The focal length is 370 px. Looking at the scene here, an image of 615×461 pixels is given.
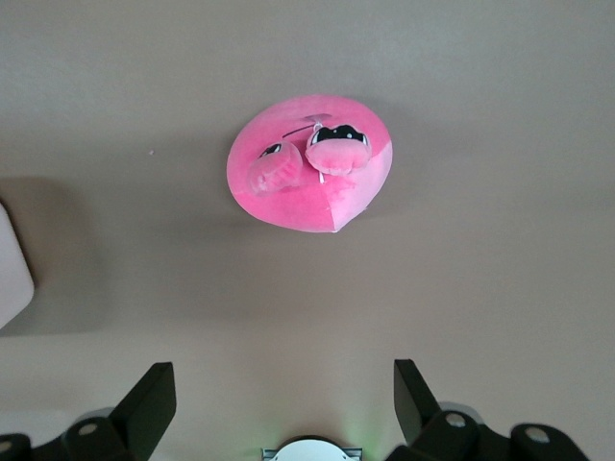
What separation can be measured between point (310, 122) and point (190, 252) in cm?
29.1

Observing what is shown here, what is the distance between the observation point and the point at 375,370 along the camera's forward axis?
0.615 meters

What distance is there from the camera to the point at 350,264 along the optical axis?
54.6 centimetres

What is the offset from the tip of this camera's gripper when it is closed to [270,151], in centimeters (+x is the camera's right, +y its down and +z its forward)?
(-2.4, -13.1, 16.3)

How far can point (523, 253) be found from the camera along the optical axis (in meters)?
0.531

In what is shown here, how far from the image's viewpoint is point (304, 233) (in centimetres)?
53.0

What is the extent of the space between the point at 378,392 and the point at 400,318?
0.152 meters

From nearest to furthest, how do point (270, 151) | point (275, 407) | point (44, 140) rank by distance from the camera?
point (270, 151)
point (44, 140)
point (275, 407)

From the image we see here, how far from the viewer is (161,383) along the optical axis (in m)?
0.136

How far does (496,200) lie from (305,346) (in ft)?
1.182

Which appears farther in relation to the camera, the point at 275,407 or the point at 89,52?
the point at 275,407

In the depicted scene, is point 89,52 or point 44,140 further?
point 44,140

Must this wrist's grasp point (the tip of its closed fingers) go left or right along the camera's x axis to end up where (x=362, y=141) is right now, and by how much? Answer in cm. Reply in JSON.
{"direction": "right", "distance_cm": 5.6}

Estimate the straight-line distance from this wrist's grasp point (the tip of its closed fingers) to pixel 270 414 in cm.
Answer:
56.2

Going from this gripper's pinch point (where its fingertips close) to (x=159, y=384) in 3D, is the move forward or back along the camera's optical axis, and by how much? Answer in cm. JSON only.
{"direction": "back", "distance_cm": 3.0}

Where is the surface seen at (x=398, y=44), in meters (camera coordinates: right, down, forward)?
(0.105, -0.223, 0.439)

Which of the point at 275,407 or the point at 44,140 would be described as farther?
the point at 275,407

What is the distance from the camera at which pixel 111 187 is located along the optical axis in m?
0.512

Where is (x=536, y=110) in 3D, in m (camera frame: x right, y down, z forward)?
(0.284, -0.152, 0.462)

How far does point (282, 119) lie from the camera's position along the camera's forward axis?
0.374 meters

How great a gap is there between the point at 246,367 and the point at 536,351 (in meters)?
0.472

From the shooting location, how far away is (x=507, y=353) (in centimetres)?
59.6

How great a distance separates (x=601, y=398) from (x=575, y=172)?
41.0 centimetres

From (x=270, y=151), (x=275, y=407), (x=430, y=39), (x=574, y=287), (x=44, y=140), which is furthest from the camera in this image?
(x=275, y=407)

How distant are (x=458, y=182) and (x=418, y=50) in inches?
6.93

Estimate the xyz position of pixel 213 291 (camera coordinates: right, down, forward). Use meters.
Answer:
(-0.147, 0.091, 0.568)

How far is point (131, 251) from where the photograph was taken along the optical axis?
0.547 meters
